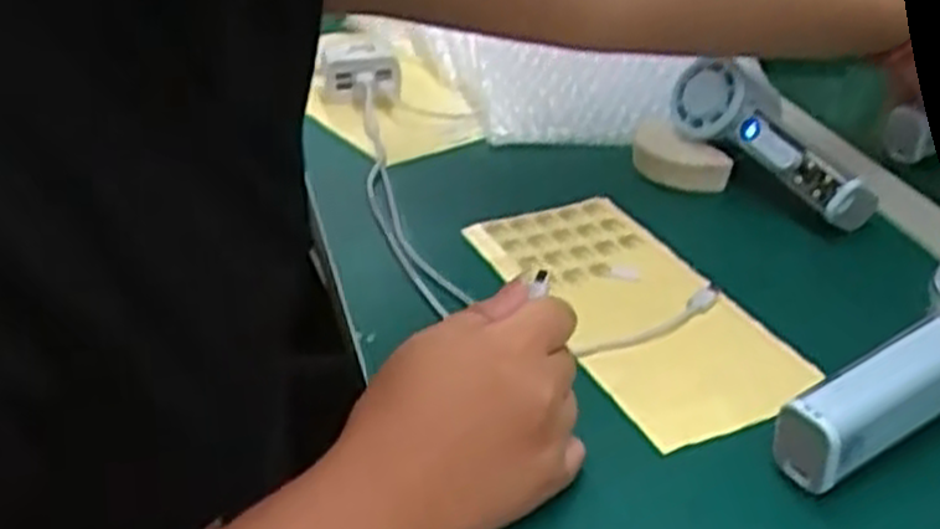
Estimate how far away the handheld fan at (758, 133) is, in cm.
63.8
